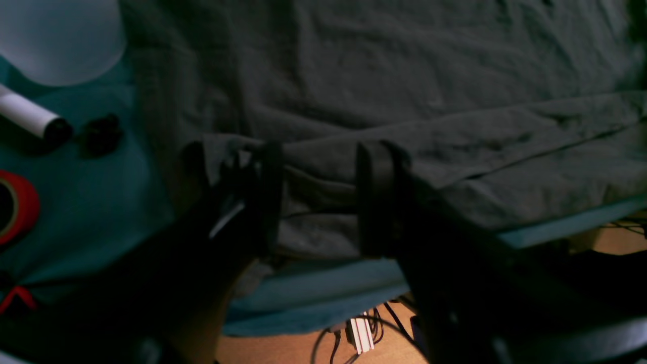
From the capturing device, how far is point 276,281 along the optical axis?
199mm

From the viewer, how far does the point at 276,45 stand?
208mm

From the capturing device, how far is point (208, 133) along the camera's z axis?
7.65 inches

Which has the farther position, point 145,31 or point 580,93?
point 580,93

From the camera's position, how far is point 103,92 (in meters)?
0.184

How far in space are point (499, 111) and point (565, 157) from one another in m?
0.079

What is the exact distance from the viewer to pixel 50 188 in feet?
0.572

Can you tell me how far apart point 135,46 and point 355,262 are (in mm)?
220

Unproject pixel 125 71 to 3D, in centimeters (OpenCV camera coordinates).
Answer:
(-14.0, -7.8, 18.7)

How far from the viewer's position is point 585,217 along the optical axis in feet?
0.822

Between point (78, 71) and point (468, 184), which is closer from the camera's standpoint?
point (78, 71)

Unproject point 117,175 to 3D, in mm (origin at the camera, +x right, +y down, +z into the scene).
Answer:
(-142, -7, 182)

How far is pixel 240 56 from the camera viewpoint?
0.663 feet

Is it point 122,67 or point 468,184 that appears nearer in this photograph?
point 122,67

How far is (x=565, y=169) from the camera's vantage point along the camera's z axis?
0.251m

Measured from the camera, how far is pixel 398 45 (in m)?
0.227

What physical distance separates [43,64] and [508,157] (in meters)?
0.357

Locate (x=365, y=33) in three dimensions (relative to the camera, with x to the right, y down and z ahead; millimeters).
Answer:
(30, -123, 222)

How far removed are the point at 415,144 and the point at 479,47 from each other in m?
0.110

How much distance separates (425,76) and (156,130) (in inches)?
8.32

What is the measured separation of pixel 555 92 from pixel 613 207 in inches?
4.83
